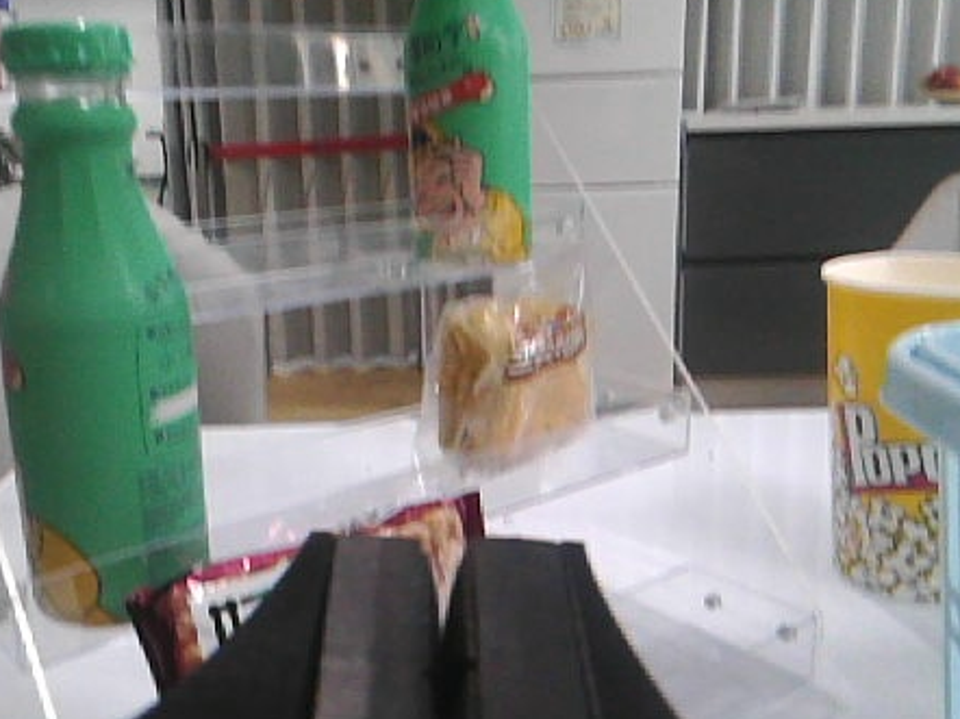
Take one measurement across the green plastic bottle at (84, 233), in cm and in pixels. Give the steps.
Actual span ≈ 19.4 cm
Edge pixels: (61, 24), (125, 601)
Apparent span = √((125 − 61)² + (601 − 24)²) = 581 px
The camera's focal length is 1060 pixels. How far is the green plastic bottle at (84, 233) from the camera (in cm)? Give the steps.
Depth = focal length × actual span / apparent span = 1060 × 19.4 / 581 = 35.4 cm
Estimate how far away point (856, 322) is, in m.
0.574
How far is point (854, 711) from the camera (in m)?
0.496
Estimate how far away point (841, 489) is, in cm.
61.3
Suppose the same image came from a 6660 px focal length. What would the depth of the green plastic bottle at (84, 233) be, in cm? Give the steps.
Depth = focal length × actual span / apparent span = 6660 × 19.4 / 581 = 222.4 cm
